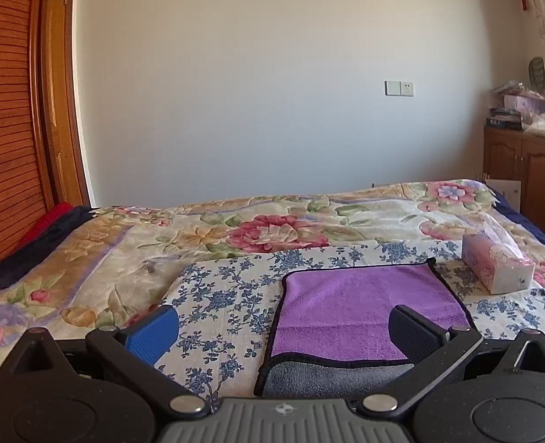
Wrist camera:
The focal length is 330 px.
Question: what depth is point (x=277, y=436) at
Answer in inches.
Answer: 2 inches.

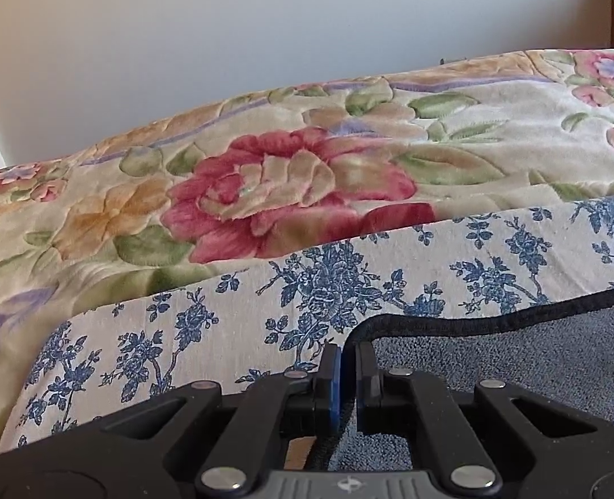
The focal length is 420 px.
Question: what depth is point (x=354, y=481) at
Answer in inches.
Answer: 2 inches.

